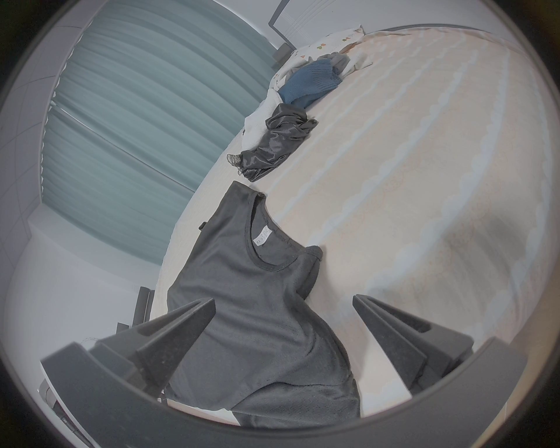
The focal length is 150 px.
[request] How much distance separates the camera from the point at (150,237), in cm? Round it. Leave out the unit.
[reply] 179
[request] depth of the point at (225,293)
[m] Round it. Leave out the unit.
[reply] 0.23
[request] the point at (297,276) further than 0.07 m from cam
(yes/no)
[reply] Yes
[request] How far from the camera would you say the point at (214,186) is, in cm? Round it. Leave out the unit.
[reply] 70
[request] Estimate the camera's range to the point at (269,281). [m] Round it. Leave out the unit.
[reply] 0.18
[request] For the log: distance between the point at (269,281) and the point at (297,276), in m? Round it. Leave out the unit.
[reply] 0.06
